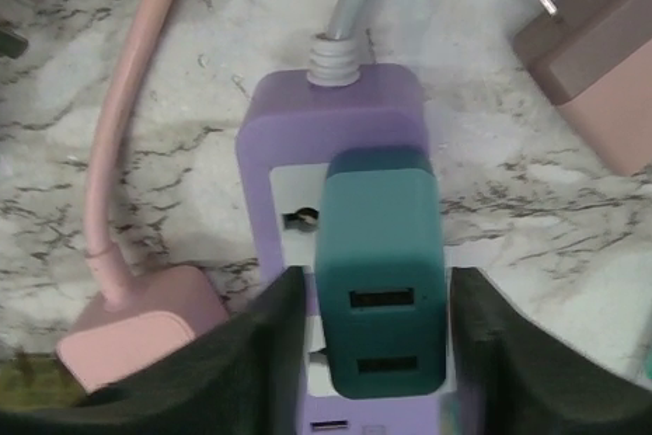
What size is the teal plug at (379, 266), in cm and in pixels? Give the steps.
Real size ≈ 5.7 cm
Opposite edges: (370, 148), (390, 396)
Size in pixels = √((390 - 370)² + (396 - 148)²) = 249 px
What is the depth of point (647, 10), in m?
0.141
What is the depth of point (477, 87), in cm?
17.7
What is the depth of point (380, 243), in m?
0.122
